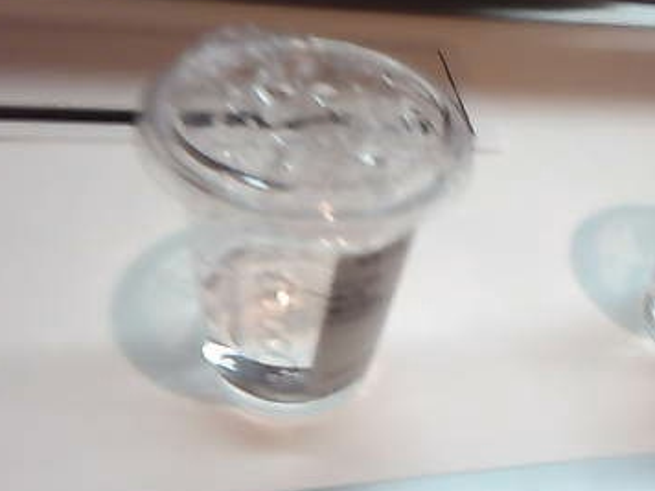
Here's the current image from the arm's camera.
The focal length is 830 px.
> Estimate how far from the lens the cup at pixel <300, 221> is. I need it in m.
0.224 meters or so.
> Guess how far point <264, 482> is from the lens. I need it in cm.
Estimated at 27.3 centimeters.
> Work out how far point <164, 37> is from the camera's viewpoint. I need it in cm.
Close to 49.1 centimeters.
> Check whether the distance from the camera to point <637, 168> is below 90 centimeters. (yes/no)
yes
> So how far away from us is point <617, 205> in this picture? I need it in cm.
About 41.0 centimeters from the camera.
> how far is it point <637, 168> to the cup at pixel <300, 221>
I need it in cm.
About 27.8 centimeters, straight-line.
